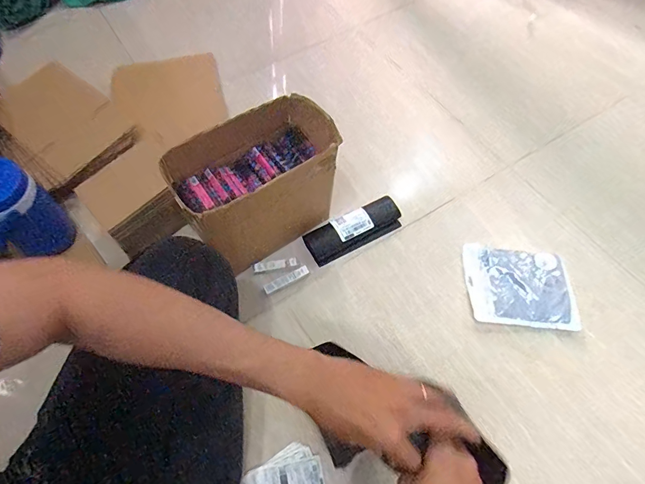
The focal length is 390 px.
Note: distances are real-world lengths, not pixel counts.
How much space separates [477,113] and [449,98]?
0.278ft

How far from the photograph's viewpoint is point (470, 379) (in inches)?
27.44

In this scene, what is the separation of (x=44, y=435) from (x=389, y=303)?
57.3 cm

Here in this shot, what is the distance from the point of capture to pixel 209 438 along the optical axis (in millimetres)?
525

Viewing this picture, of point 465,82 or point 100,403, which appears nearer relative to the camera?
point 100,403

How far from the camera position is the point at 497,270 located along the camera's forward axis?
775mm

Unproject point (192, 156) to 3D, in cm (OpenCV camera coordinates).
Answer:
(-23.3, -15.2, 67.1)

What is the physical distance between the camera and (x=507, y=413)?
67.2 cm

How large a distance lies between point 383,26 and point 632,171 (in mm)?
757

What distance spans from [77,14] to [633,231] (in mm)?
1590

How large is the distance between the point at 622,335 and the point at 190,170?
0.84 meters

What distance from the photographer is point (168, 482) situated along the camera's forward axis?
1.600 feet

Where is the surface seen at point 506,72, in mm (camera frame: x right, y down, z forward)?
(492, -458, 1097)

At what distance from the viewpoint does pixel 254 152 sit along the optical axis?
72.1cm

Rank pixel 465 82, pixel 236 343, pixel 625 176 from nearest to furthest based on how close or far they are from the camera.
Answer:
pixel 236 343, pixel 625 176, pixel 465 82

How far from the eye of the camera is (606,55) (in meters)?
1.13

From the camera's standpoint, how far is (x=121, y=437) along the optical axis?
0.48 m

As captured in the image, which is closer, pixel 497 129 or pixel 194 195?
pixel 194 195

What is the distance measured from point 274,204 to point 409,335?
1.137 feet

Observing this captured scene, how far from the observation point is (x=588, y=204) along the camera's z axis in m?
0.91

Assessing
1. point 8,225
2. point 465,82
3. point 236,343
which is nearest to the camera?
point 236,343

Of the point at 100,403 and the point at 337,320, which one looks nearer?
the point at 100,403

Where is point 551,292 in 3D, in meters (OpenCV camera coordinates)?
(0.416, 0.093, 0.751)
